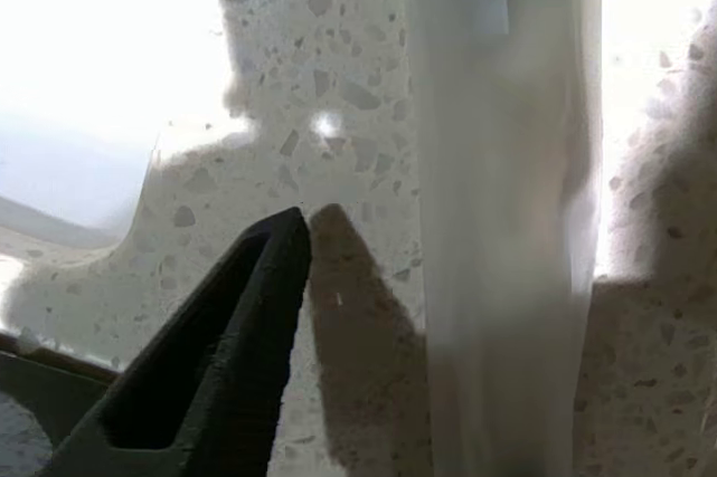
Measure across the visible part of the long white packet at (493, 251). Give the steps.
True size ≈ 3.1 cm
Opposite edges: (424, 254), (594, 247)
Size in the image = √((594 − 424)² + (254 − 247)²) = 170 px
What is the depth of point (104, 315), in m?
0.14
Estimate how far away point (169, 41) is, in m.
0.13
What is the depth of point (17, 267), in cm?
13.6
